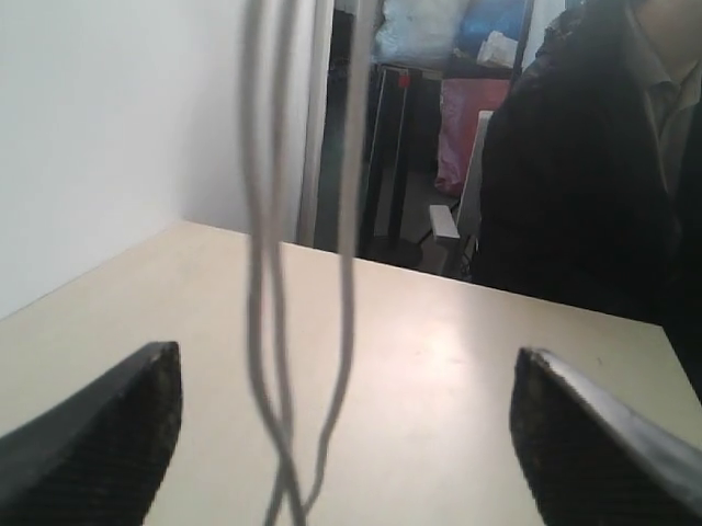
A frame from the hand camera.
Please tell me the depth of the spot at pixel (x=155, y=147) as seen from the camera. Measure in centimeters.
74.5 centimeters, roughly.
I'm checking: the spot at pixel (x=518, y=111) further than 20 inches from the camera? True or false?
True
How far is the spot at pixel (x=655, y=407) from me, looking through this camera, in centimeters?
Roughly 54.5 centimeters from the viewpoint.
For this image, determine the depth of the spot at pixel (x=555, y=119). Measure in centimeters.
Its depth is about 81.7 centimeters.
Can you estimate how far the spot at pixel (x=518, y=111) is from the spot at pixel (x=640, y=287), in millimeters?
I get 328 millimeters.
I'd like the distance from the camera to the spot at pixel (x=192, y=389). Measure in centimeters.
Roughly 48.9 centimeters from the viewpoint.
